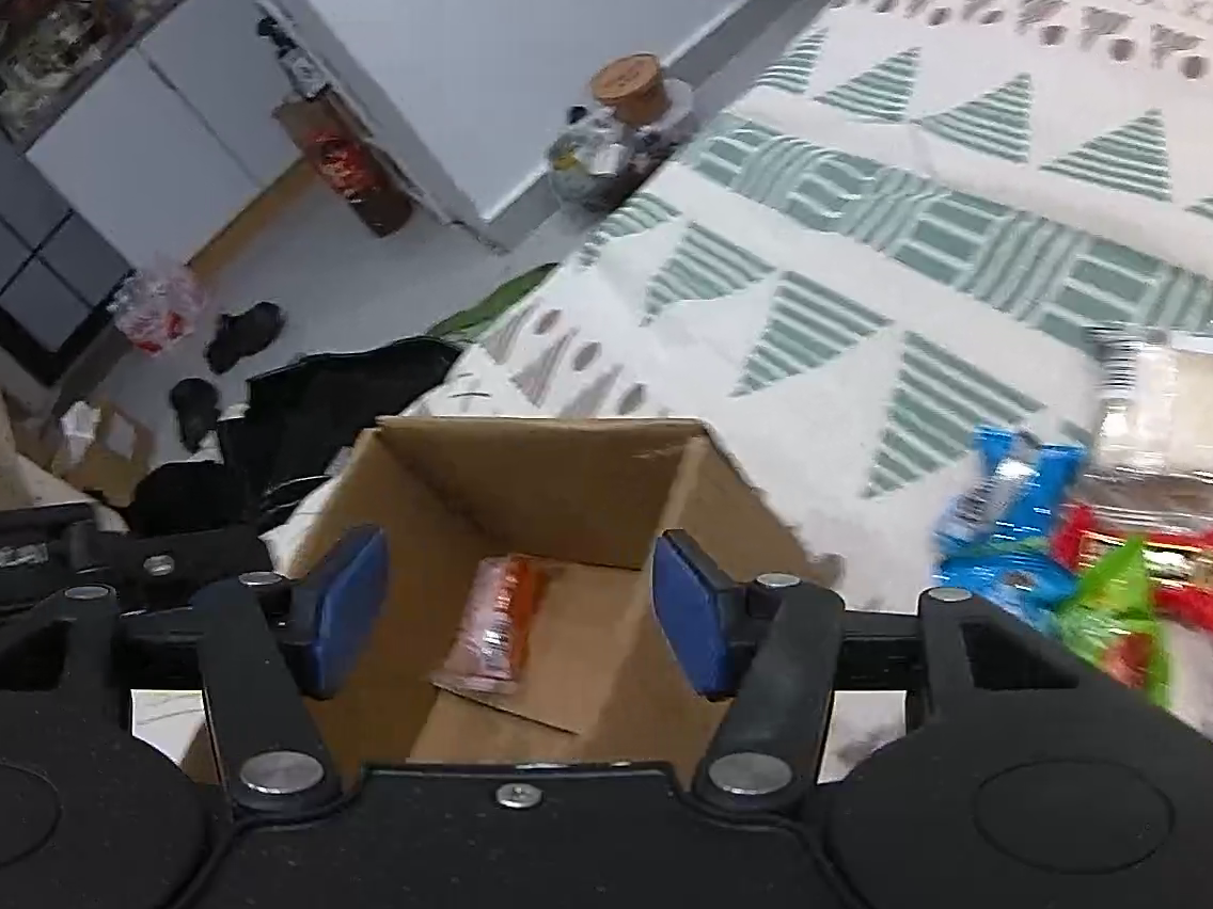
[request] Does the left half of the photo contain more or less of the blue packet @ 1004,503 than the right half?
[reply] less
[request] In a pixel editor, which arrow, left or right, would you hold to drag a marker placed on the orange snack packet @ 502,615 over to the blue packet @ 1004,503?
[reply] right
